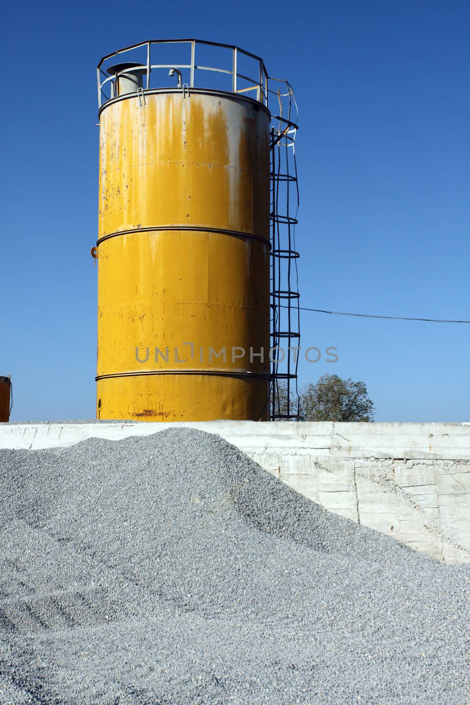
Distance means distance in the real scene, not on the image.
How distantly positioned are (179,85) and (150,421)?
5183mm

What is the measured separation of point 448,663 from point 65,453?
18.6 ft

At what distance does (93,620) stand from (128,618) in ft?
0.87

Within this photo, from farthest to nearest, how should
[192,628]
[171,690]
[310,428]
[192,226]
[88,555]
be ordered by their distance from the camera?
1. [192,226]
2. [310,428]
3. [88,555]
4. [192,628]
5. [171,690]

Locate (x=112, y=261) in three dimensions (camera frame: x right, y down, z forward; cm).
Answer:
(-192, -142, 1041)

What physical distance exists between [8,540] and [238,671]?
3544 mm

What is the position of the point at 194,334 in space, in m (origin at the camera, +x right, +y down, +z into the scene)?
(-0.60, -0.27, 9.77)

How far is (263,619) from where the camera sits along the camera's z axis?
512 centimetres

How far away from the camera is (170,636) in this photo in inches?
184

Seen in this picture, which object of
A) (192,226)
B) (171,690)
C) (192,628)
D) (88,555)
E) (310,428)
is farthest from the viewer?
(192,226)

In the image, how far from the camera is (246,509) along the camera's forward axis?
6.99m

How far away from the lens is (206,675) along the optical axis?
397cm

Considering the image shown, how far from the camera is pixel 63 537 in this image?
6746 millimetres

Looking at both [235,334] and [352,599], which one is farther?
[235,334]

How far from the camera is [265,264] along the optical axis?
1068 cm

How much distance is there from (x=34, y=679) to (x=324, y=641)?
1950mm

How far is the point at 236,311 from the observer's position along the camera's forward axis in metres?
10.0

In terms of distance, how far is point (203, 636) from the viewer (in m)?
4.68

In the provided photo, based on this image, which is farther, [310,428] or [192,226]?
[192,226]

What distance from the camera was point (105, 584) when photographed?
570cm

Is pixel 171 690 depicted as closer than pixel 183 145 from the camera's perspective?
Yes

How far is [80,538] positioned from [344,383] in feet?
43.8

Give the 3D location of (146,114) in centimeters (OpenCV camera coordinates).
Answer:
(-135, -365, 1022)
